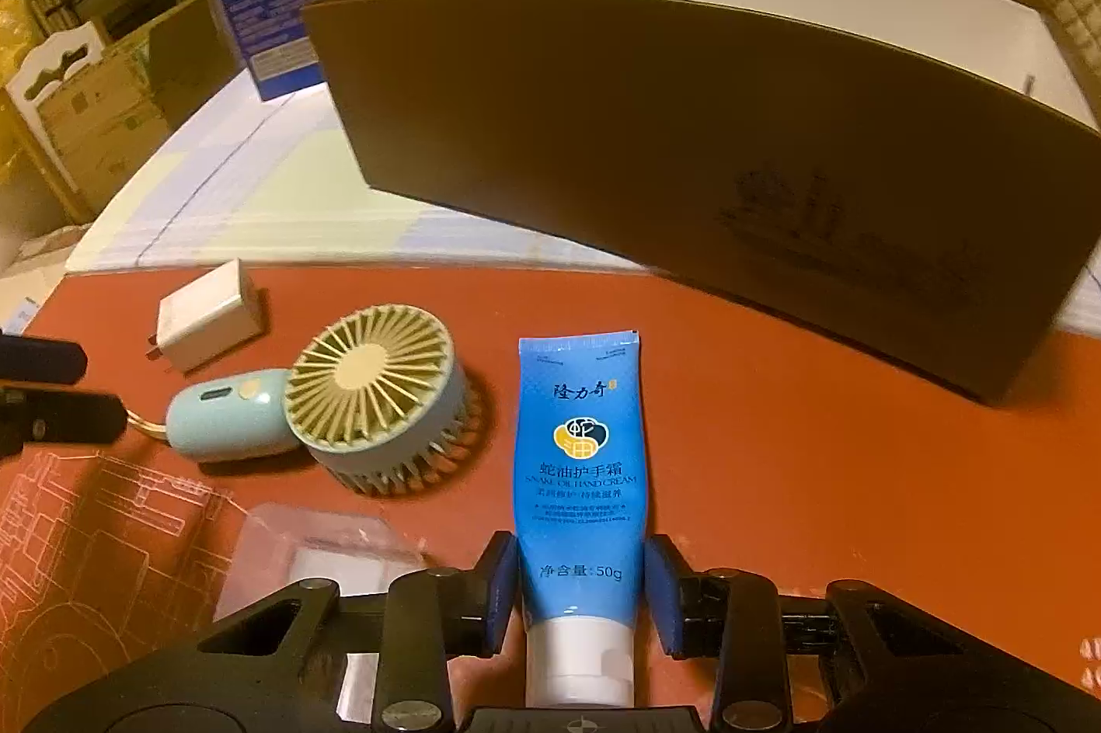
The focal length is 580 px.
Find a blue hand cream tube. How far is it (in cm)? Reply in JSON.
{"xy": [580, 462], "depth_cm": 15.8}
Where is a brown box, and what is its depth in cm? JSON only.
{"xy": [852, 136], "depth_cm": 14.3}
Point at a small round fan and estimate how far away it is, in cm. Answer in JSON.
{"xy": [381, 402], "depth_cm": 17.9}
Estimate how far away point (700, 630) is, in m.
0.095
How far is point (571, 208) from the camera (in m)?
0.236
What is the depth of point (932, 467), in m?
0.179
